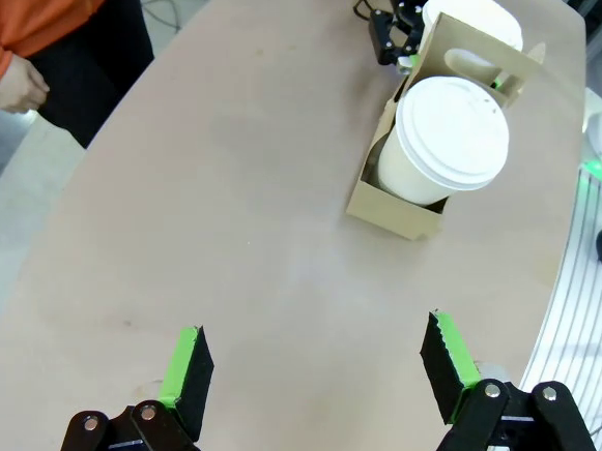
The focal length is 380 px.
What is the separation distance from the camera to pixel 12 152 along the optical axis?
1.436 metres

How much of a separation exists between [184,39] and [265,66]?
133mm

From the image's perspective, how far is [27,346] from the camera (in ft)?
1.169

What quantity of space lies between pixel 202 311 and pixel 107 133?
262 mm

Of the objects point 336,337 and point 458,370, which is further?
point 336,337

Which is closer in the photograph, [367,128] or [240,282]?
[240,282]

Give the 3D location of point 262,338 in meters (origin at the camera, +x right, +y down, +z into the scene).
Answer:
(-0.039, 0.117, 0.374)

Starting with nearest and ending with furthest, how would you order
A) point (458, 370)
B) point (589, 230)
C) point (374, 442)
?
point (458, 370)
point (374, 442)
point (589, 230)

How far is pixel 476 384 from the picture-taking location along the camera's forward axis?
93mm

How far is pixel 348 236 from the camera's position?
406 millimetres

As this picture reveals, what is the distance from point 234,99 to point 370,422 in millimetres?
408

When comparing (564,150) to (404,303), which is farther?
(564,150)

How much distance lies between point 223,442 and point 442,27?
1.396 ft

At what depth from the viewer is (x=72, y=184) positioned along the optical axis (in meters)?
0.413

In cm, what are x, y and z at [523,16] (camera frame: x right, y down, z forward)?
(40.9, -38.9, 52.9)

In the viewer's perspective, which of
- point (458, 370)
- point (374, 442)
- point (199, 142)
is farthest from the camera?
point (199, 142)

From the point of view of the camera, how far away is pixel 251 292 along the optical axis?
0.387m

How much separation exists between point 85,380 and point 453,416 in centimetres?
40.3

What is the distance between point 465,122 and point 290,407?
1.018ft

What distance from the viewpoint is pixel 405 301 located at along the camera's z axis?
38.9 centimetres

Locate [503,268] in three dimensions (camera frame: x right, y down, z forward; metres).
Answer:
(0.241, 0.050, 0.402)

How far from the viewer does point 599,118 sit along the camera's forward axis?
0.606 m

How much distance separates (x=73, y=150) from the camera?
1.444 metres
